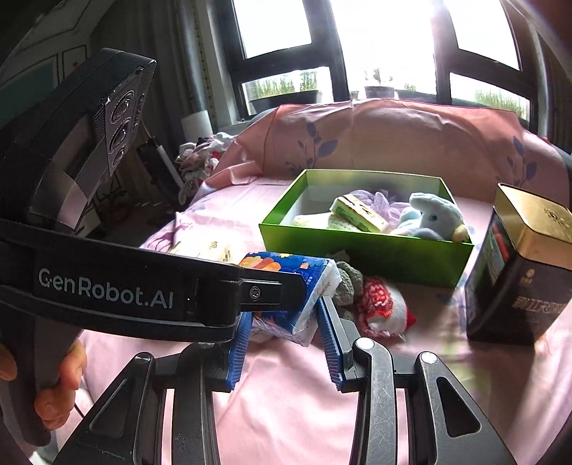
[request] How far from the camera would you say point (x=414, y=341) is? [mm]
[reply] That's 184 millimetres.
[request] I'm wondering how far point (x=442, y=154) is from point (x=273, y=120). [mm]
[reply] I'd say 487 millimetres.
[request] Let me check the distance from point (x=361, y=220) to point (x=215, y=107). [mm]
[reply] roughly 1343 millimetres
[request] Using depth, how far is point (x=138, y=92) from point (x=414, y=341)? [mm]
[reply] Best guess: 290 millimetres.
